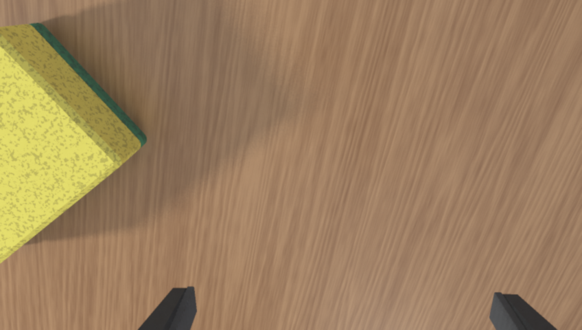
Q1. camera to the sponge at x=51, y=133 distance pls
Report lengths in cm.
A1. About 15.1 centimetres.

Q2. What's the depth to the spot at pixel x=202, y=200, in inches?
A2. The camera is 7.5 inches from the spot at pixel x=202, y=200.

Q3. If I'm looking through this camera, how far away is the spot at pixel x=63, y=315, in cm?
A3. Somewhere near 22.2 centimetres.

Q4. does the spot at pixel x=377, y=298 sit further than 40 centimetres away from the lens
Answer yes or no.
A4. no

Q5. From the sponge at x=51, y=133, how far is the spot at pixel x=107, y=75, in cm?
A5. Close to 3.4 centimetres.

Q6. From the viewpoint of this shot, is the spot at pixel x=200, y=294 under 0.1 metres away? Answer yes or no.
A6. no

